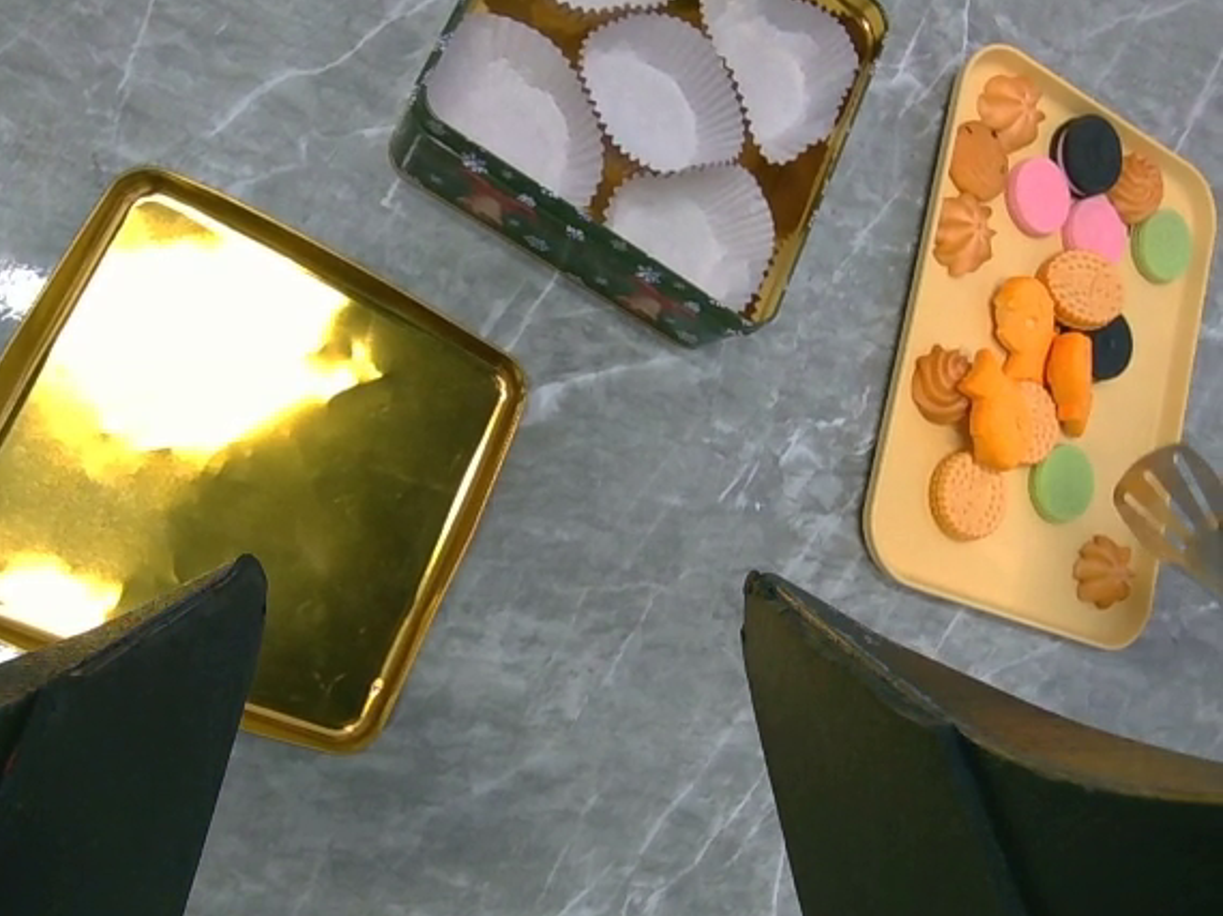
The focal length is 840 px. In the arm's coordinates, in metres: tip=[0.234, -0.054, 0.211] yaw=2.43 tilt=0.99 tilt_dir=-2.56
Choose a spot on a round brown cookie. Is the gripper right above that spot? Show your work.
Round brown cookie: at (968, 496)
Where the gripper would land: (324, 553)
Gap right in the picture ≈ 0.333 m
Gap up in the picture ≈ 0.032 m
Picture right, in the arm's axes = (cos(yaw), sin(yaw)) = (cos(2.43), sin(2.43)) = (-0.757, 0.653)
Picture up, in the arm's axes = (-sin(yaw), cos(yaw)) = (-0.653, -0.757)
Move = gap right × picture right + gap up × picture up = 0.333 × (-0.757, 0.653) + 0.032 × (-0.653, -0.757) = (-0.273, 0.193) m
New position = tip + move = (0.234, -0.054) + (-0.273, 0.193) = (-0.039, 0.139) m
Length of the move = √((-0.273)² + 0.193²) = 0.334 m
Lined up (within 0.02 m)? 0.334 ≥ 0.02, so no
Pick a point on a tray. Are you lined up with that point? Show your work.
Tray: at (209, 393)
Where the gripper would land: (324, 553)
Gap right in the picture ≈ -0.045 m
Gap up in the picture ≈ 0.060 m
Picture right, in the arm's axes = (cos(yaw), sin(yaw)) = (cos(2.43), sin(2.43)) = (-0.757, 0.653)
Picture up, in the arm's axes = (-sin(yaw), cos(yaw)) = (-0.653, -0.757)
Move = gap right × picture right + gap up × picture up = -0.045 × (-0.757, 0.653) + 0.060 × (-0.653, -0.757) = (-0.005, -0.075) m
New position = tip + move = (0.234, -0.054) + (-0.005, -0.075) = (0.229, -0.129) m
Length of the move = √((-0.005)² + (-0.075)²) = 0.075 m
Lined up (within 0.02 m)? 0.075 ≥ 0.02, so no
